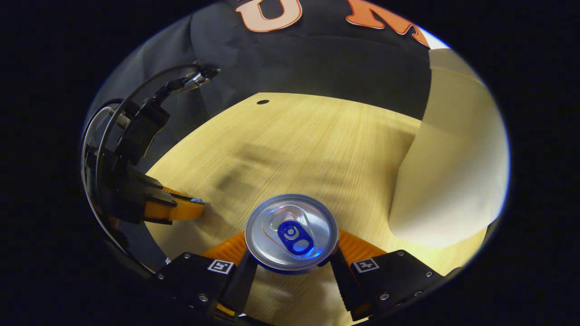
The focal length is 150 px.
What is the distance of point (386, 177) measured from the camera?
25.8 cm

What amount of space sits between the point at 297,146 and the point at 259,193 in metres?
0.162

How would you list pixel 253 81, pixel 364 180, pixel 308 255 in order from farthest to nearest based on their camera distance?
pixel 253 81
pixel 364 180
pixel 308 255

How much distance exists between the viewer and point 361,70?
382mm

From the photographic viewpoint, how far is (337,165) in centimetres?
30.1

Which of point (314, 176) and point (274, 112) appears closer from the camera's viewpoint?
point (314, 176)

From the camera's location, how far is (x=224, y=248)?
86 millimetres

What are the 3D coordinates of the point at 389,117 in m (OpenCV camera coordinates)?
(0.379, -0.214, 0.431)

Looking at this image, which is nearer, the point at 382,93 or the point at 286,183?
the point at 286,183

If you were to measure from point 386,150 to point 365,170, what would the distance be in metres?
0.112

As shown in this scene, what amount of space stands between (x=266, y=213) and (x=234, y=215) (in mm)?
169

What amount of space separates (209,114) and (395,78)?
1.054 metres

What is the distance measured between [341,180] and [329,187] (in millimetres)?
33

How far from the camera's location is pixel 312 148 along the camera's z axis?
349mm

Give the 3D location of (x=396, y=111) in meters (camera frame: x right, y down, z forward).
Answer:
(0.451, -0.269, 0.453)

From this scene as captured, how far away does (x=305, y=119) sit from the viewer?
44.8 cm

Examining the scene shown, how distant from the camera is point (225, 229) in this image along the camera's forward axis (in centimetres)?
21.6

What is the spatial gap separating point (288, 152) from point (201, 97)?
808 mm

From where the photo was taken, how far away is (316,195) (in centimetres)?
25.2

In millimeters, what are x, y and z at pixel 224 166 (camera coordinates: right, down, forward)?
(-165, 1, 331)

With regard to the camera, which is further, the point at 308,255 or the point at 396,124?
the point at 396,124

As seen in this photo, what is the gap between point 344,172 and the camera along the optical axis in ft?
0.934

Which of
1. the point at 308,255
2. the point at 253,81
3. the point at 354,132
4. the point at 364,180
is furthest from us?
the point at 253,81
